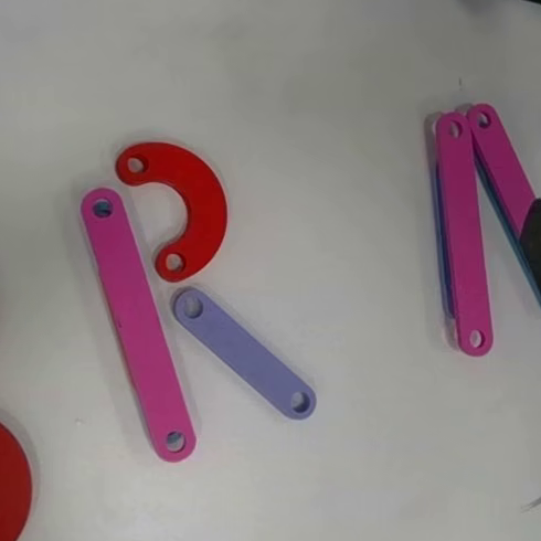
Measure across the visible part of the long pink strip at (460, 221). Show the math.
True size ≈ 13.0 cm
Edge pixels: (449, 113), (474, 354)
Size in the image = √((474 - 449)² + (354 - 113)²) = 242 px
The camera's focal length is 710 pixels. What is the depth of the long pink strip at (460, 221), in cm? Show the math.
Distance from the camera = focal length × true size / size in the image = 710 × 13.0 / 242 = 38.1 cm
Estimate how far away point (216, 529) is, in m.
0.339
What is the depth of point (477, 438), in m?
0.378
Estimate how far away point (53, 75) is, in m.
0.344
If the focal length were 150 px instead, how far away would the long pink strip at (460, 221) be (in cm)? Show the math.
Distance from the camera = focal length × true size / size in the image = 150 × 13.0 / 242 = 8.1 cm
